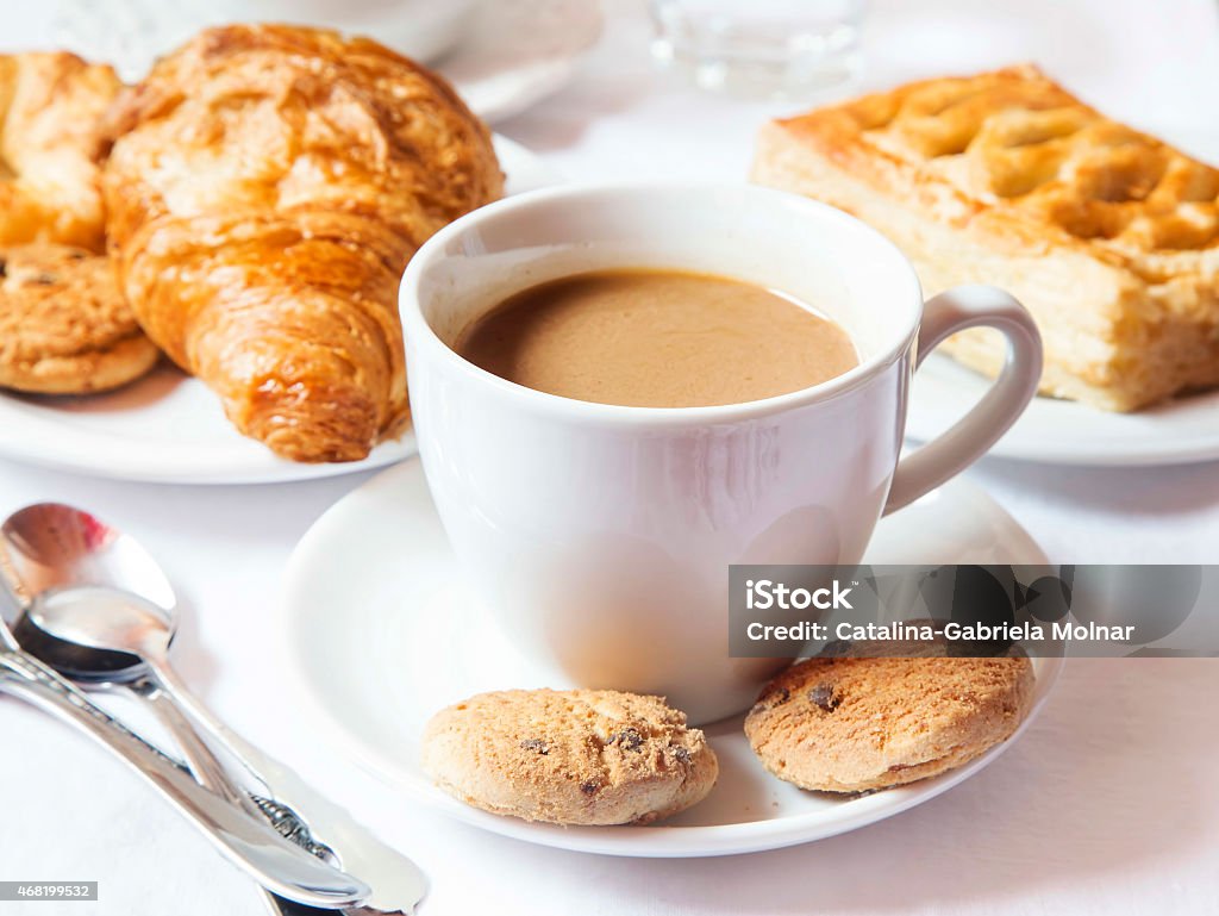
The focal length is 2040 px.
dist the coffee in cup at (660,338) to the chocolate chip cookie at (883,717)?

I'd say 82 mm.

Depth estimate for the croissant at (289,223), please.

It's roughly 456 mm from the lens.

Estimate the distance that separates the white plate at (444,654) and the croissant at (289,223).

Around 129 mm.

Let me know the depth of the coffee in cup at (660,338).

That's 367 mm.

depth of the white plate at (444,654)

About 371 mm from the camera.

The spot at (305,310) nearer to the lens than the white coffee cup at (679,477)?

No

